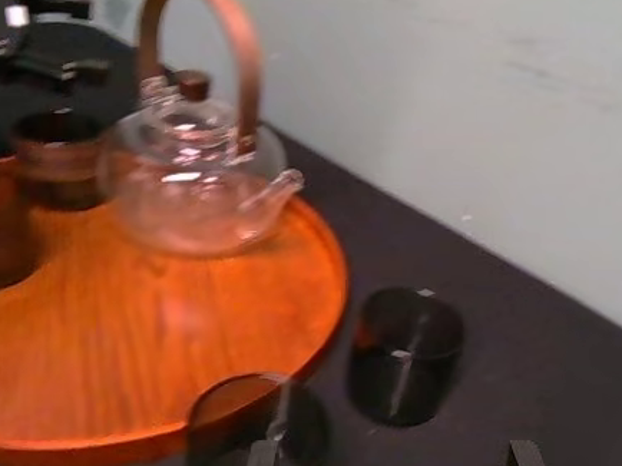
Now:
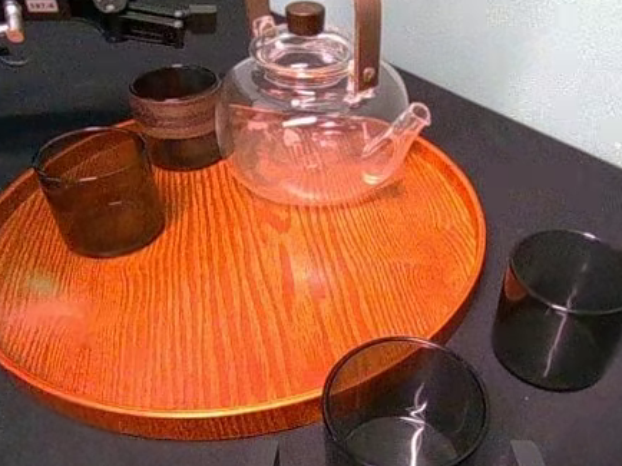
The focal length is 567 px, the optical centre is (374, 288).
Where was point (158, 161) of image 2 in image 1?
[34, 201]
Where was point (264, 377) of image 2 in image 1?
[132, 410]
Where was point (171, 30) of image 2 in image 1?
[59, 81]
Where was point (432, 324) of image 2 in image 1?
[292, 365]
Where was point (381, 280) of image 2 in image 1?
[250, 325]
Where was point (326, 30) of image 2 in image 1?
[211, 97]
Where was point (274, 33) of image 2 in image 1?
[162, 94]
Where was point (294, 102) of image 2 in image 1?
[177, 159]
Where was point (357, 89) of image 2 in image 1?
[237, 153]
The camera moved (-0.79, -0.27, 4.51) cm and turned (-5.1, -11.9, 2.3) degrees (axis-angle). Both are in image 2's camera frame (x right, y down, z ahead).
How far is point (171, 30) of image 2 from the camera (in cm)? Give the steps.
Match in image 1: (59, 81)
Lens distortion: small
Corrected for the turn = (59, 81) rotated by (5.1, 11.9, -2.3) degrees = (183, 53)
Shift in y = 53 - 30 = 23 px
Pixels from centre = 53 - 288 = -235 px
Depth = (focal length * move down - pixels from centre * move ahead) / shift = (567 * (-0.27) - (-235) * 4.51) / 23 = (-153.09 - (-1059.85)) / 23 = 906.76 / 23 = 39.4 cm
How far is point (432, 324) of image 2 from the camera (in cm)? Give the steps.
Match in image 1: (292, 365)
Lens distortion: small
Corrected for the turn = (292, 365) rotated by (5.1, 11.9, -2.3) degrees = (413, 314)
Shift in x = 413 - 432 = -19 px
Pixels from centre = 413 - 374 = 39 px
Depth = (focal length * move right - pixels from centre * move ahead) / shift = (567 * (-0.79) - 39 * 4.51) / (-19) = (-447.93 - 175.89) / (-19) = -623.82 / (-19) = 32.8 cm
